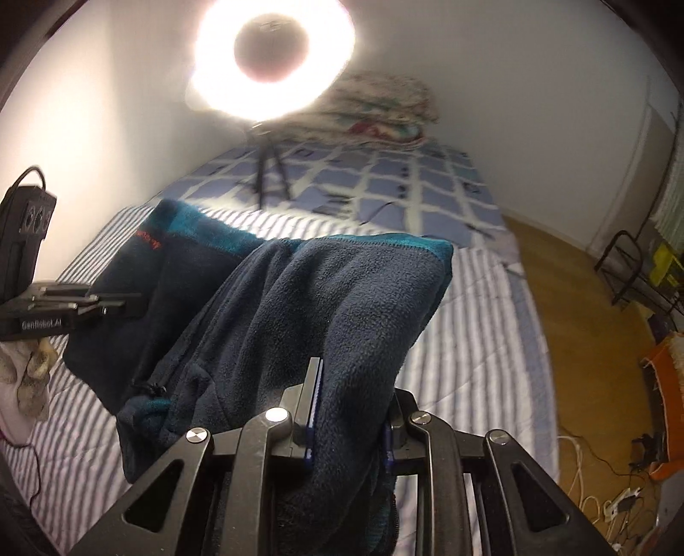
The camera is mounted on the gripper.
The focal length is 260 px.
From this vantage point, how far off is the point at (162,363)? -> 171 mm.
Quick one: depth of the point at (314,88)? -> Roughly 360 mm.
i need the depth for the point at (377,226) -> Somewhere near 514 mm.
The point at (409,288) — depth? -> Maybe 100 mm.
